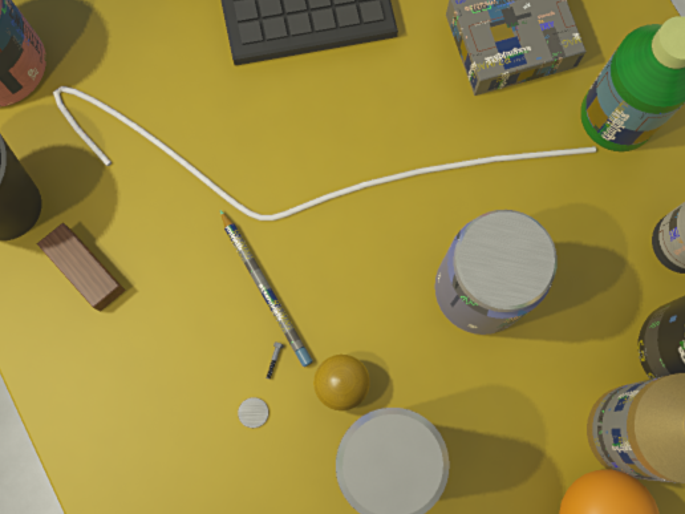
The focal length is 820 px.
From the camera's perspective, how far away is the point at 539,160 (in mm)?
640

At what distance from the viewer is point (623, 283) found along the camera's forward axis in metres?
0.618

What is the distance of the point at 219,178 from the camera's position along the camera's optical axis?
0.637 metres

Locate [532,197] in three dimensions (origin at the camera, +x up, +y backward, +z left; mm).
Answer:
(46, -633, -148)

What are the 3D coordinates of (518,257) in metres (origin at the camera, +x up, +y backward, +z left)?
(0.000, -0.517, -0.111)

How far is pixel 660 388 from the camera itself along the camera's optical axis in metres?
0.493

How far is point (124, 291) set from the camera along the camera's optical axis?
2.018 ft

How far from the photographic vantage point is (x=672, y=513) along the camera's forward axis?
0.578 meters

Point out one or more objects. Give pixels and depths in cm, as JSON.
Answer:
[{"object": "block", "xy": [81, 267], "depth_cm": 60.1}, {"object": "coin", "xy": [252, 412], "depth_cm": 59.4}]

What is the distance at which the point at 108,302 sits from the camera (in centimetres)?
60.8

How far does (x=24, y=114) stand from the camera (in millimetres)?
648
